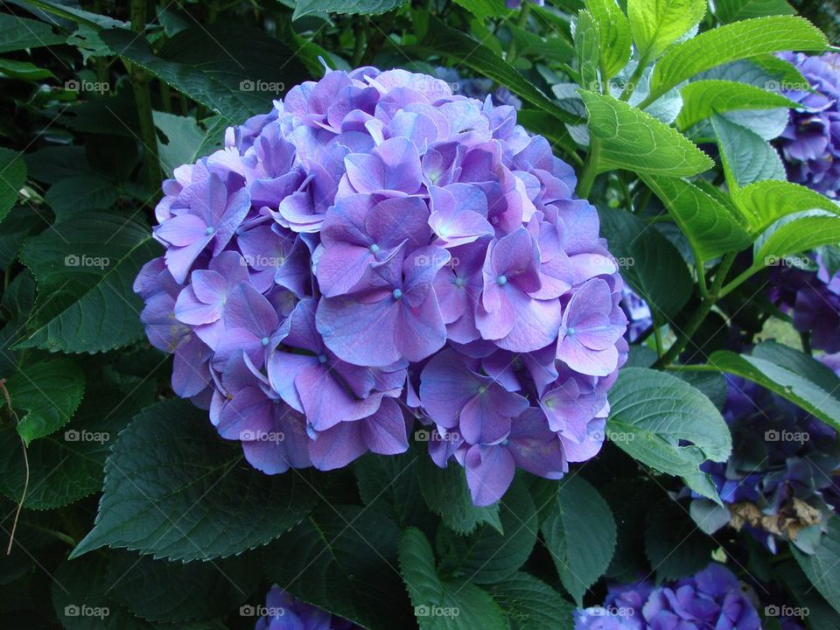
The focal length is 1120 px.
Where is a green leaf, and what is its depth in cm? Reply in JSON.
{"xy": [188, 492], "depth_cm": 38.4}
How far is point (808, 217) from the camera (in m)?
0.47
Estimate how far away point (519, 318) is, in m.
0.35
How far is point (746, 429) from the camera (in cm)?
56.6
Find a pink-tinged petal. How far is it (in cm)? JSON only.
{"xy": [360, 329], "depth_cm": 34.4}
